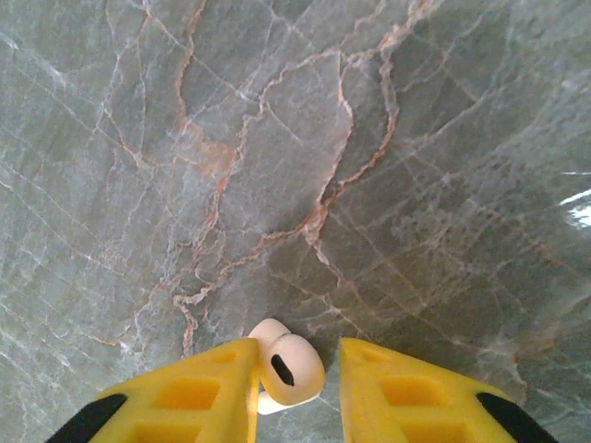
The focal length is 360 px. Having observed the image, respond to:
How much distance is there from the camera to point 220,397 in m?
0.06

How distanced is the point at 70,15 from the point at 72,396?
0.449 feet

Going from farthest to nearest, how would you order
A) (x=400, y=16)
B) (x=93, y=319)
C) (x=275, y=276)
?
(x=93, y=319)
(x=275, y=276)
(x=400, y=16)

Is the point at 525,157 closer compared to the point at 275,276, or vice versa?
the point at 525,157

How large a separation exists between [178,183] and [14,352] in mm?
119

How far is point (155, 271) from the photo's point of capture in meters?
0.10

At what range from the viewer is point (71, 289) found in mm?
120

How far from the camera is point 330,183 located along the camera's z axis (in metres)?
0.08

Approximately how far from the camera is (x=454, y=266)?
0.247ft

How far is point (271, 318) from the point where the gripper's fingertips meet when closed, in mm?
12

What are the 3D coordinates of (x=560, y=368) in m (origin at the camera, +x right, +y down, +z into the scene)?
(0.055, 0.032, 0.075)

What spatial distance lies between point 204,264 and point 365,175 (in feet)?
0.16

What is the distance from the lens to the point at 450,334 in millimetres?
81

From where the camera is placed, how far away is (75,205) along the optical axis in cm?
10.6

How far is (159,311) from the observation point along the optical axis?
109 millimetres

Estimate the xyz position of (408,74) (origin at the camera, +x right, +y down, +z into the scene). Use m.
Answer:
(0.020, -0.027, 0.066)

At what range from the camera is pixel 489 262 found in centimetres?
7.3

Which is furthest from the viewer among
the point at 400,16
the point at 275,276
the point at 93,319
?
the point at 93,319

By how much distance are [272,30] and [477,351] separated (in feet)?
0.27

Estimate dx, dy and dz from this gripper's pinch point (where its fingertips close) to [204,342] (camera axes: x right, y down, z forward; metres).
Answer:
(-0.029, 0.002, 0.014)

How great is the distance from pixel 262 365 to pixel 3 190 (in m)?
0.10

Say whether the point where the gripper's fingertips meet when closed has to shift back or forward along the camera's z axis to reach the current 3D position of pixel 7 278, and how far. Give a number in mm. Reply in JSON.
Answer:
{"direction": "forward", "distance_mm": 36}

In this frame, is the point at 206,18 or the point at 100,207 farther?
the point at 100,207

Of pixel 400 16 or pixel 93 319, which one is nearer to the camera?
pixel 400 16

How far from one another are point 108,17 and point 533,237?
102 millimetres

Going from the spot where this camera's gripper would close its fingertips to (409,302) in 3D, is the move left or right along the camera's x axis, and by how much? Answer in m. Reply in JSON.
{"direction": "right", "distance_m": 0.025}

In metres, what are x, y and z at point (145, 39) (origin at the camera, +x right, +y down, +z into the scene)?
(-0.035, -0.040, 0.081)
